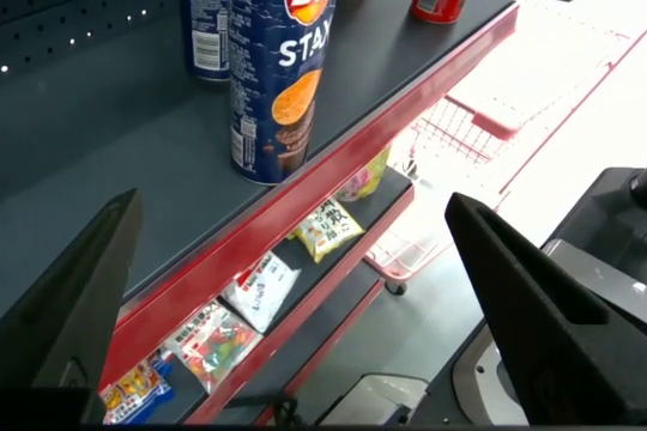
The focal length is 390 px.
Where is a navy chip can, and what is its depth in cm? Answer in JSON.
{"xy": [277, 28], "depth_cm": 23.2}
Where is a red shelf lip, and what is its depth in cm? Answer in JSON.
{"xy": [189, 285], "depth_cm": 29.2}
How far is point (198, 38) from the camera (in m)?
0.364
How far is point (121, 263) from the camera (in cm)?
10.6
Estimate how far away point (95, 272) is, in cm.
9.0
